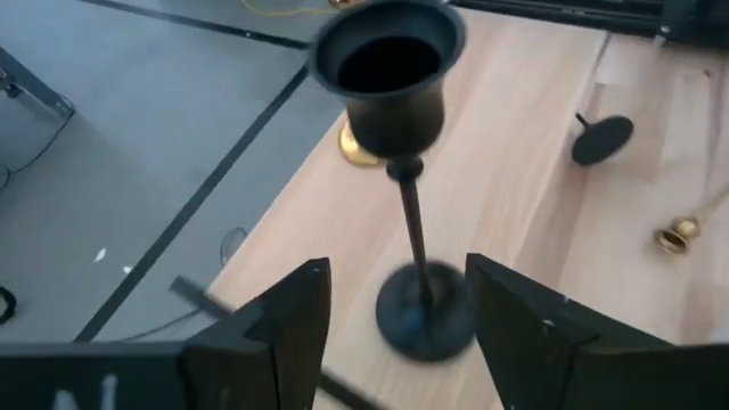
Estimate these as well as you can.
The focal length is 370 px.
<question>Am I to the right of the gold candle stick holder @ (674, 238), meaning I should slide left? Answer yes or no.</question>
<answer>No</answer>
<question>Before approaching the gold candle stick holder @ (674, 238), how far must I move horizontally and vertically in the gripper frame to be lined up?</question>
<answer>Right by 11.8 inches, then down by 3.9 inches</answer>
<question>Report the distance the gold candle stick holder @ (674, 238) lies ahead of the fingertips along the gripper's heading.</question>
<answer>9.5 inches</answer>
